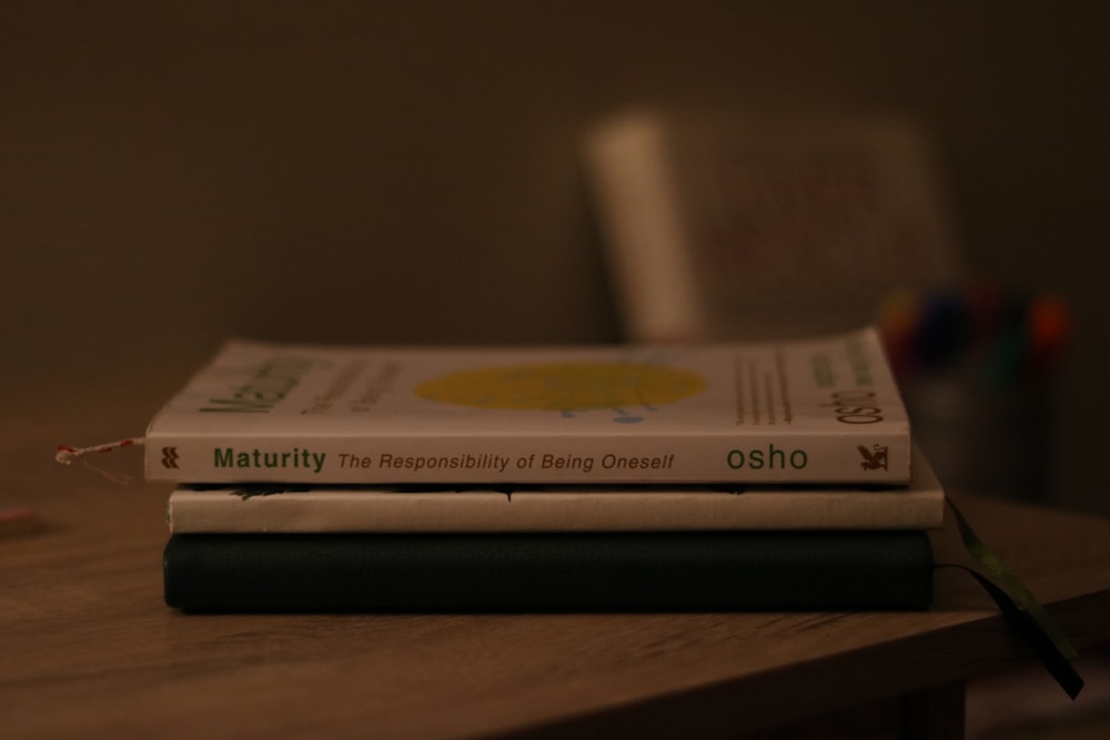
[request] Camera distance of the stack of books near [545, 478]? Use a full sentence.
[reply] The distance from the camera to the stack of books near [545, 478] is 52.1 cm.
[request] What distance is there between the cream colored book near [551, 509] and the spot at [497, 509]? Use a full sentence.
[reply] A straight line from the cream colored book near [551, 509] to the spot at [497, 509] would be 1.4 cm long.
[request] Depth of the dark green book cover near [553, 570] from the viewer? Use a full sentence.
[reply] From the lens, the dark green book cover near [553, 570] is about 52.3 cm away.
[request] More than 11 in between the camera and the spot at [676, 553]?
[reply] yes
